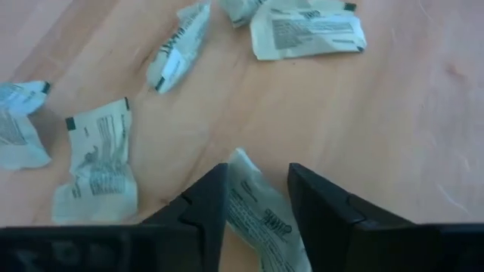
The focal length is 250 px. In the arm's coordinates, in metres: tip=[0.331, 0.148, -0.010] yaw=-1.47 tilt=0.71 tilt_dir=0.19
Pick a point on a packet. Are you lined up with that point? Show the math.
Packet: pixel (243, 177)
Spot straight below the gripper: (264, 176)
Gap right in the picture ≈ -0.009 m
Gap up in the picture ≈ -0.001 m
Picture right, in the arm's axes = (cos(yaw), sin(yaw)) = (cos(-1.47), sin(-1.47)) = (0.101, -0.995)
Picture up, in the arm's axes = (-sin(yaw), cos(yaw)) = (0.995, 0.101)
Move = gap right × picture right + gap up × picture up = -0.009 × (0.101, -0.995) + (-0.001) × (0.995, 0.101) = (-0.002, 0.009) m
Target = tip + move = (0.331, 0.148) + (-0.002, 0.009) = (0.329, 0.157) m
Length of the move = √((-0.002)² + 0.009²) = 0.009 m
Lined up (within 0.02 m)? 0.009 < 0.02, so yes
